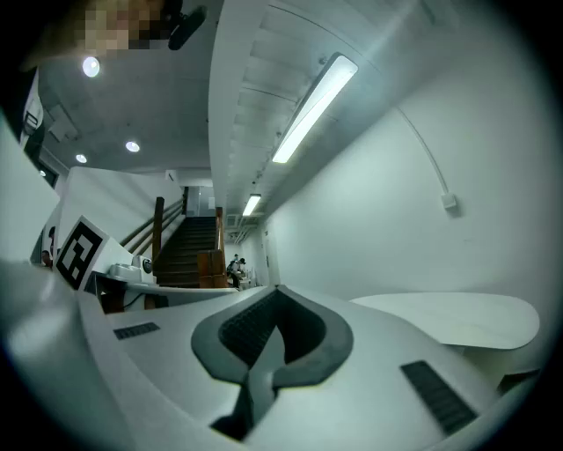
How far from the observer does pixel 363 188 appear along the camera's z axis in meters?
1.107

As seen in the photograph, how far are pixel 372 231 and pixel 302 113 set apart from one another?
115.6 centimetres

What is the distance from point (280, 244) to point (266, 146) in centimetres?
197.5

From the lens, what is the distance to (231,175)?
2.136 metres

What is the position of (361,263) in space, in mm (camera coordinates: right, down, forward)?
(772, 393, 1162)

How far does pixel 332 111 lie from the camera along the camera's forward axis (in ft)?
3.814

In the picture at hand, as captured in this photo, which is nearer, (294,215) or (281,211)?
(294,215)

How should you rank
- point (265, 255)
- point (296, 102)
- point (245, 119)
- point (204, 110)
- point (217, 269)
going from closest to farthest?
1. point (217, 269)
2. point (296, 102)
3. point (245, 119)
4. point (204, 110)
5. point (265, 255)

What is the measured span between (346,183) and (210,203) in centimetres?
620.5

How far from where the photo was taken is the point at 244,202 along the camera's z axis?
10.707 feet

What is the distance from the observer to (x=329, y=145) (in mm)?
1437

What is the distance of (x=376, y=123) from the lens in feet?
2.836

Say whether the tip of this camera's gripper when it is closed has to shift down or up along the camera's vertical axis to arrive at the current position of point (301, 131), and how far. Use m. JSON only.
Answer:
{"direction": "up", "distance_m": 0.881}

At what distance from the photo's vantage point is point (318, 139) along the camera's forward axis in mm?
1584

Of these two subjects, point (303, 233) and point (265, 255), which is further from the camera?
point (265, 255)

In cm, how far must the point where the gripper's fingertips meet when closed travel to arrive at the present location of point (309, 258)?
195.2

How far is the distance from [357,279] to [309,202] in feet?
3.915

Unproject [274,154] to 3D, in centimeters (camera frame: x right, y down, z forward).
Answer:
(-8.8, -74.8, 134.2)

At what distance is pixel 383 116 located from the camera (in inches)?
31.18

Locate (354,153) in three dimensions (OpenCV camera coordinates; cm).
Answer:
(72.6, -69.9, 114.2)

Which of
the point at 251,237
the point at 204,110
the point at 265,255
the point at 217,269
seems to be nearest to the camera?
the point at 217,269

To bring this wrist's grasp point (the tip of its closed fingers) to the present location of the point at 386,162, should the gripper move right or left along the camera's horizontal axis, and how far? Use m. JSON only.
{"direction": "right", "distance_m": 0.865}

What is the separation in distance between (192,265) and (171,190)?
109.41 inches

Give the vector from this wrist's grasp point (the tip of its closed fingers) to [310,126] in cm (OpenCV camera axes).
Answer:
(25.8, -90.1, 88.9)

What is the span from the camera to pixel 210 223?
3999 millimetres

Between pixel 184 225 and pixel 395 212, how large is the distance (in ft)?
15.530
